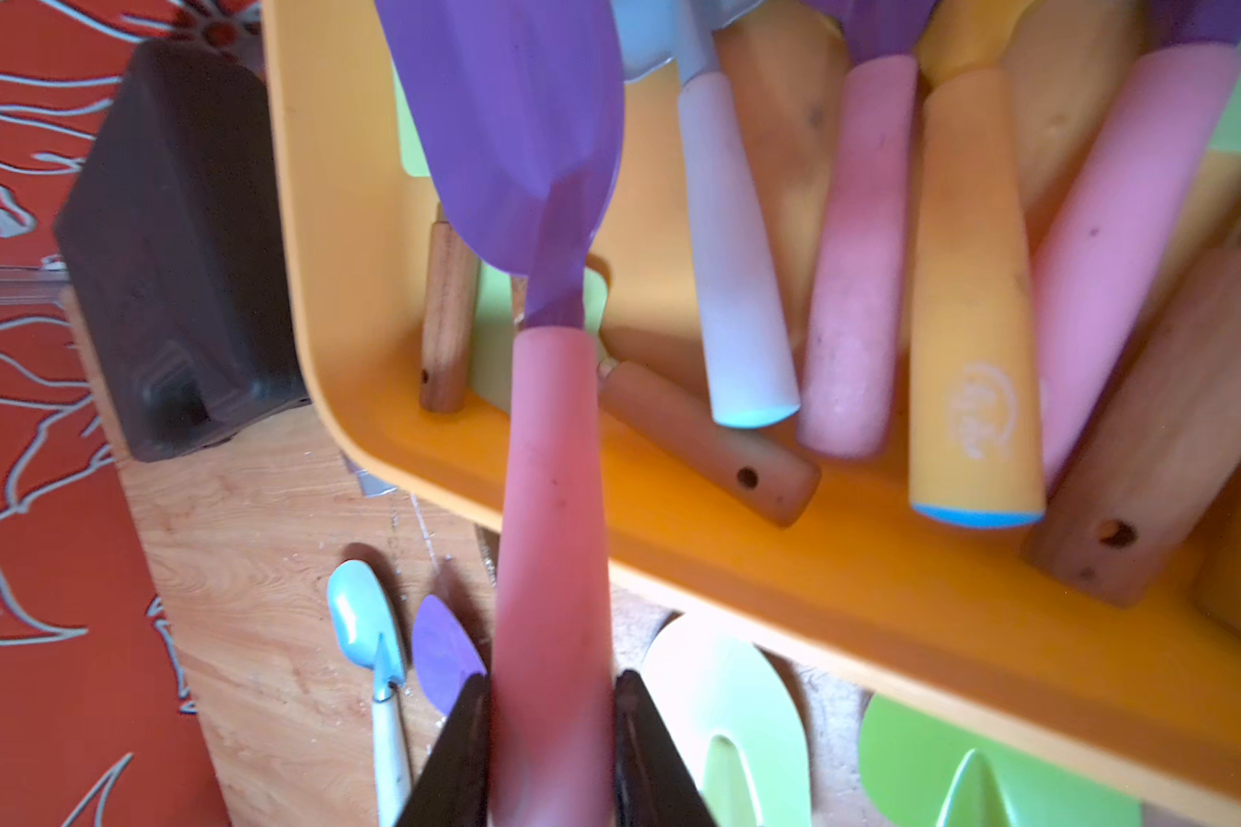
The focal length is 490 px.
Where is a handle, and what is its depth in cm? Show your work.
Position in the image: (750, 368)
Opposite edges: (692, 255), (768, 244)
Size in pixels = √((768 - 692)² + (255 - 244)²) = 77 px
Actual size ≈ 2.2 cm
Depth = focal length × actual size / size in pixels = 490 × 2.2 / 77 = 14.0 cm
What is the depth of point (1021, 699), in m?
0.106
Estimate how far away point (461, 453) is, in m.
0.203
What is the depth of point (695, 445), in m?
0.171
